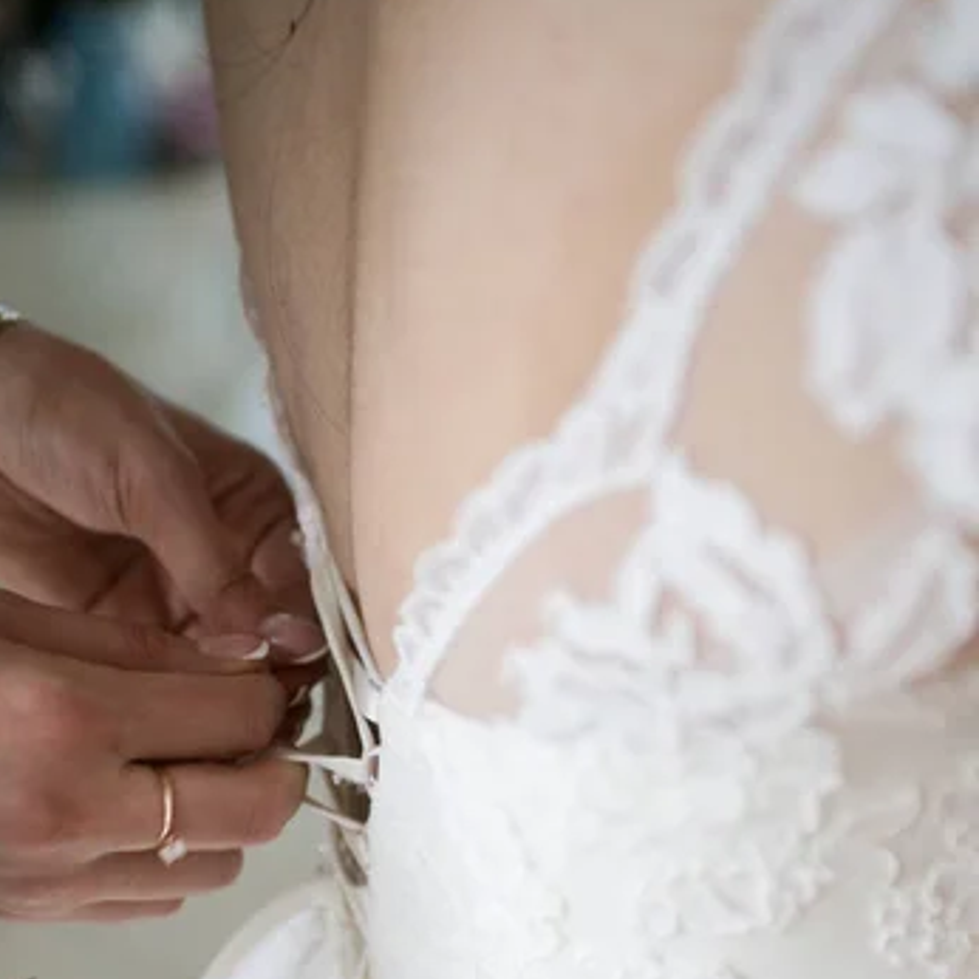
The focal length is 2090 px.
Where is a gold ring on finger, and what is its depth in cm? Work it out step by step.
Position in the image: (168, 821)
Opposite edges: (165, 768), (171, 864)
Apparent size = sqrt((171 - 165)**2 + (864 - 768)**2) = 96 px
Physical size ~ 2.0 cm
Depth = focal length * physical size / apparent size = 2090 * 2.0 / 96 = 43.5 cm
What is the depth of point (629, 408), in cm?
33.2
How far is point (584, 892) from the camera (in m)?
0.384
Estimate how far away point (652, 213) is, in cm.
32.9
